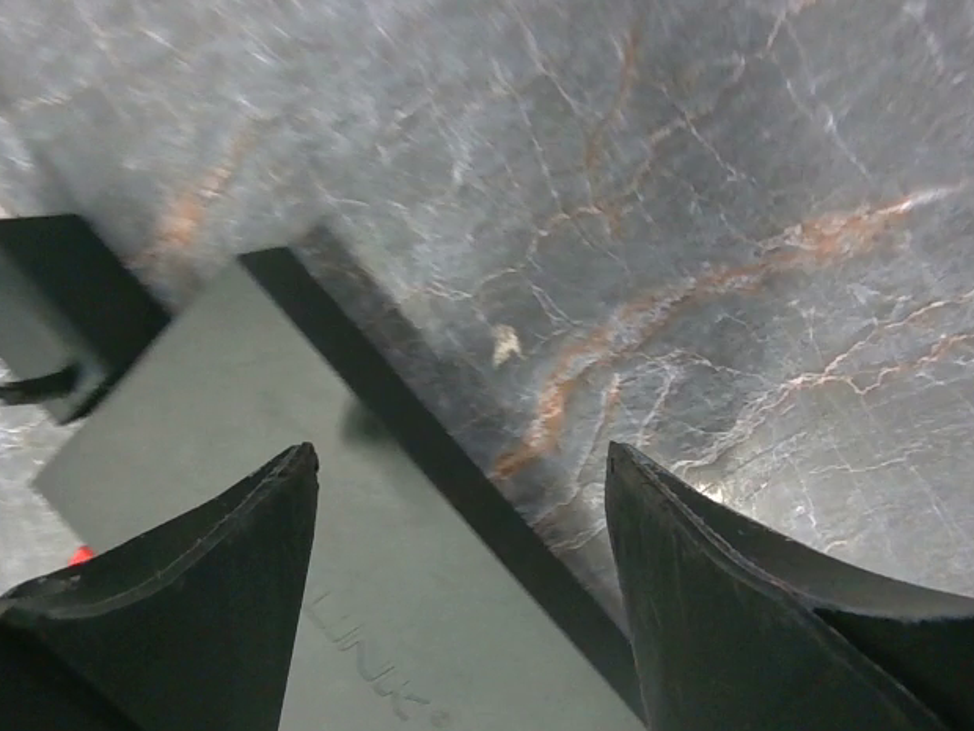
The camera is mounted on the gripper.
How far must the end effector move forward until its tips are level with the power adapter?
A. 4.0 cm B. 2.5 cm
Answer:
A. 4.0 cm
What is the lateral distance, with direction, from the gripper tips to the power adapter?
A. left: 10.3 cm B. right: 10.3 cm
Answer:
A. left: 10.3 cm
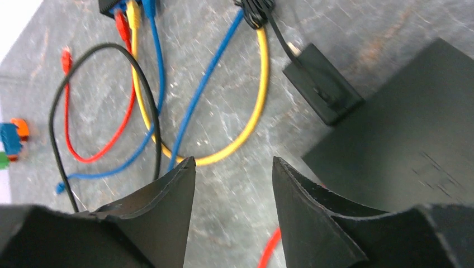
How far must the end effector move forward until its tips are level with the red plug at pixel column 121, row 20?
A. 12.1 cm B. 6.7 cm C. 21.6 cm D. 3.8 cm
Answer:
C. 21.6 cm
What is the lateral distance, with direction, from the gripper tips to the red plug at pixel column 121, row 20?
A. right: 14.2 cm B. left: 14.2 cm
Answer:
B. left: 14.2 cm
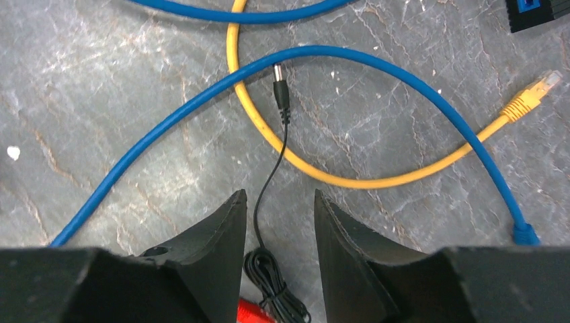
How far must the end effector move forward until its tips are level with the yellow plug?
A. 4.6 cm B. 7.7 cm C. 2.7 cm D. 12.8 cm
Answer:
B. 7.7 cm
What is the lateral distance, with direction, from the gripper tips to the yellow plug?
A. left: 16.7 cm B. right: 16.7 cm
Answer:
B. right: 16.7 cm
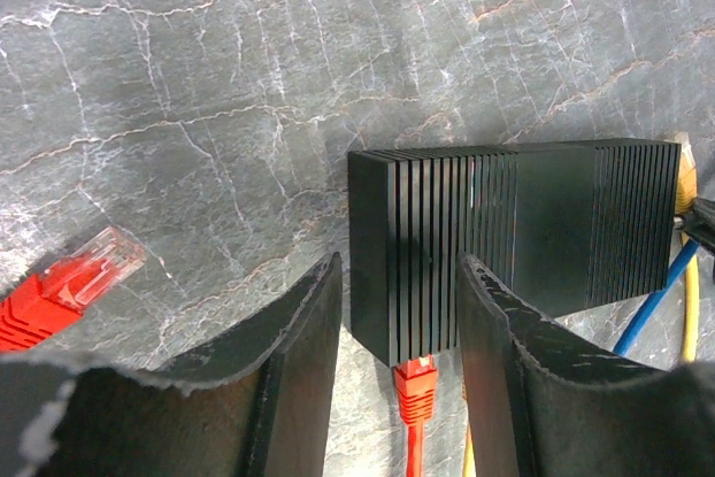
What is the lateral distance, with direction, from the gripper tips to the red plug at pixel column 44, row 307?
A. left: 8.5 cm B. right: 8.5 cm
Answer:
A. left: 8.5 cm
